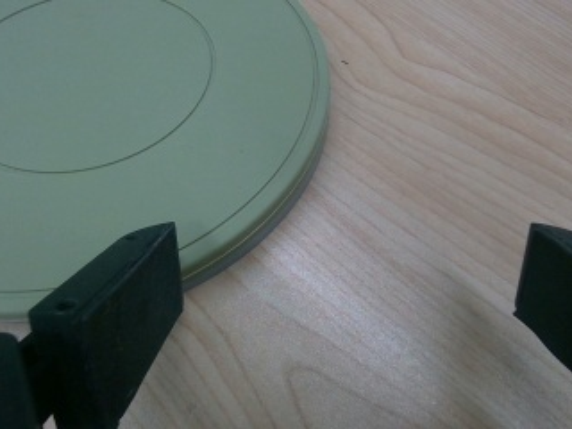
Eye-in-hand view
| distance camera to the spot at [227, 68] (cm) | 14.0 |
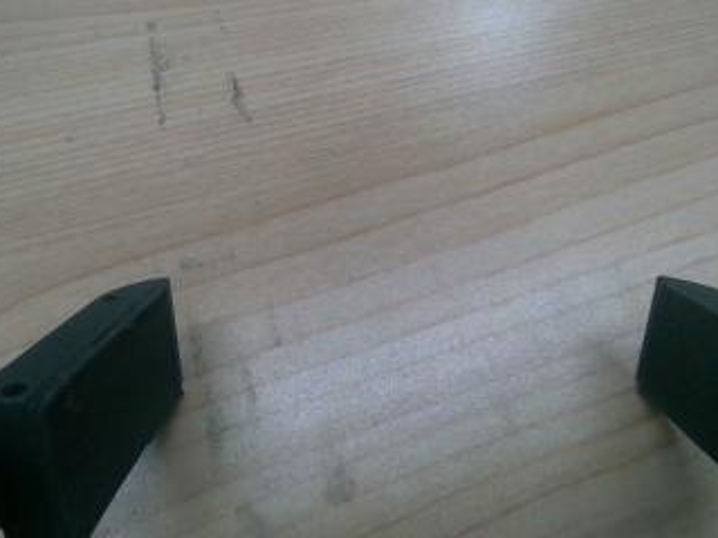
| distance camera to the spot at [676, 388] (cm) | 8.0 |
